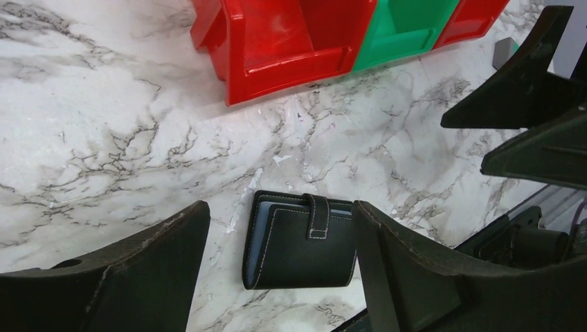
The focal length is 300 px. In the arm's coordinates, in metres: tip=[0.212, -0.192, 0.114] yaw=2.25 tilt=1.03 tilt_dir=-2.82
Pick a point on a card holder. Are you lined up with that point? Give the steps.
Card holder: at (300, 252)
Spot straight below the gripper: (220, 200)
Gap right in the image ≈ 0.061 m
Gap up in the image ≈ -0.043 m
Image right, in the arm's axes = (cos(yaw), sin(yaw)) = (cos(2.25), sin(2.25)) = (-0.628, 0.778)
Image up, in the arm's axes = (-sin(yaw), cos(yaw)) = (-0.778, -0.628)
Move = gap right × image right + gap up × image up = 0.061 × (-0.628, 0.778) + (-0.043) × (-0.778, -0.628) = (-0.005, 0.074) m
Target = tip + move = (0.212, -0.192) + (-0.005, 0.074) = (0.207, -0.118) m
Length of the move = √((-0.005)² + 0.074²) = 0.074 m
Lined up (within 0.02 m)? 0.074 ≥ 0.02, so no
